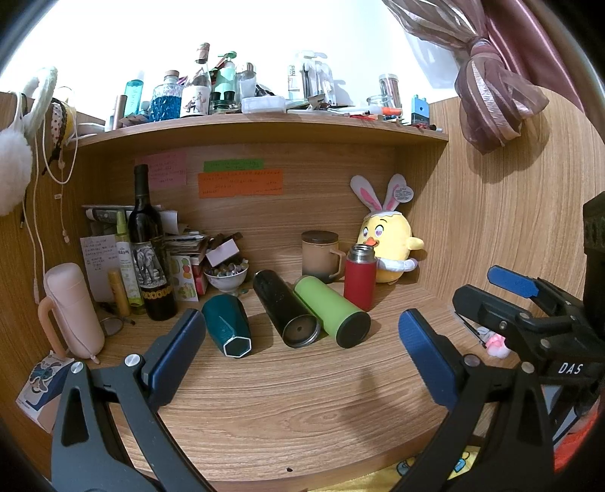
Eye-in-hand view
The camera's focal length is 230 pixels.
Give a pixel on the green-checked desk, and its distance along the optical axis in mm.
Not in frame
